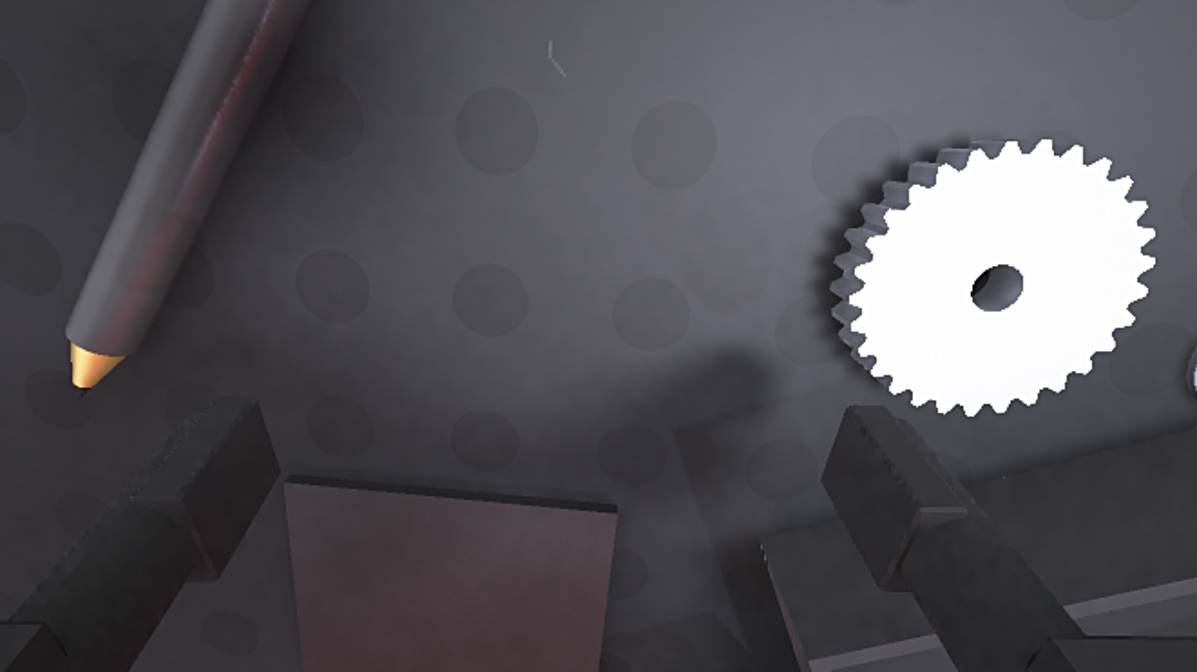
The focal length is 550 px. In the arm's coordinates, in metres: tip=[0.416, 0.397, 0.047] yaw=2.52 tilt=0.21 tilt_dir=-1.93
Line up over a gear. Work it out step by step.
Gear: pixel (1024, 301)
Spot straight below the gripper: (560, 370)
Offset right in the image ≈ 0.092 m
Offset up in the image ≈ 0.023 m
Image right, in the arm's axes = (cos(yaw), sin(yaw)) = (cos(2.52), sin(2.52)) = (-0.813, 0.582)
Image up, in the arm's axes = (-sin(yaw), cos(yaw)) = (-0.582, -0.813)
Move = offset right · image right + offset up · image up = 0.092 · (-0.813, 0.582) + 0.023 · (-0.582, -0.813) = (-0.088, 0.035) m
New position = tip + move = (0.416, 0.397) + (-0.088, 0.035) = (0.328, 0.432) m
Distance to move = √((-0.088)² + 0.035²) = 0.095 m
Lined up before the move (within 0.02 m)? 0.095 ≥ 0.02, so no
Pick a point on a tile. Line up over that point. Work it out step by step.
Tile: pixel (450, 609)
Spot straight below the gripper: (560, 370)
Offset right in the image ≈ -0.029 m
Offset up in the image ≈ -0.071 m
Image right, in the arm's axes = (cos(yaw), sin(yaw)) = (cos(2.52), sin(2.52)) = (-0.813, 0.582)
Image up, in the arm's axes = (-sin(yaw), cos(yaw)) = (-0.582, -0.813)
Move = offset right · image right + offset up · image up = -0.029 · (-0.813, 0.582) + (-0.071) · (-0.582, -0.813) = (0.065, 0.041) m
New position = tip + move = (0.416, 0.397) + (0.065, 0.041) = (0.481, 0.438) m
Distance to move = √(0.065² + 0.041²) = 0.077 m
Lined up before the move (within 0.02 m)? 0.077 ≥ 0.02, so no
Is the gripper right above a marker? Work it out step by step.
Marker: pixel (210, 102)
Spot straight below the gripper: (560, 370)
Offset right in the image ≈ -0.066 m
Offset up in the image ≈ 0.057 m
Image right, in the arm's axes = (cos(yaw), sin(yaw)) = (cos(2.52), sin(2.52)) = (-0.813, 0.582)
Image up, in the arm's axes = (-sin(yaw), cos(yaw)) = (-0.582, -0.813)
Move = offset right · image right + offset up · image up = -0.066 · (-0.813, 0.582) + 0.057 · (-0.582, -0.813) = (0.020, -0.085) m
New position = tip + move = (0.416, 0.397) + (0.020, -0.085) = (0.436, 0.312) m
Distance to move = √(0.020² + (-0.085)²) = 0.087 m
Lined up (within 0.02 m)? 0.087 ≥ 0.02, so no
